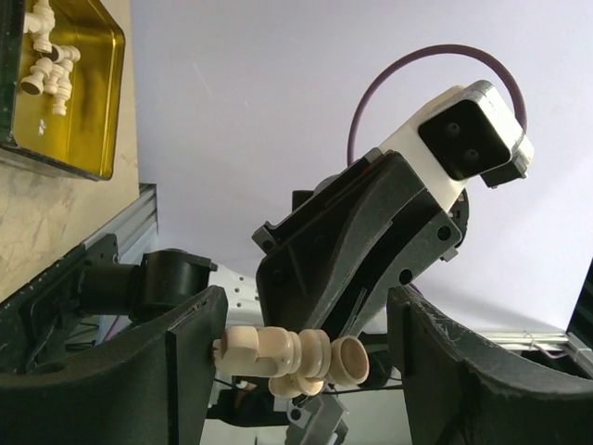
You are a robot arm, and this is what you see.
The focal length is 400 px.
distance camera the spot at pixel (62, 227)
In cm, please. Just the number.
46.6
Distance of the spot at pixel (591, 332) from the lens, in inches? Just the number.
85.8
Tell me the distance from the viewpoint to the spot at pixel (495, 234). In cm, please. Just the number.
79.0
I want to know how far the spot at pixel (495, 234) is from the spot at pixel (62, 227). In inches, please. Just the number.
29.4
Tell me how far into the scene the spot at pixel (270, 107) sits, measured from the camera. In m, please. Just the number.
0.706
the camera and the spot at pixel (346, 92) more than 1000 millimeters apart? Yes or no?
no
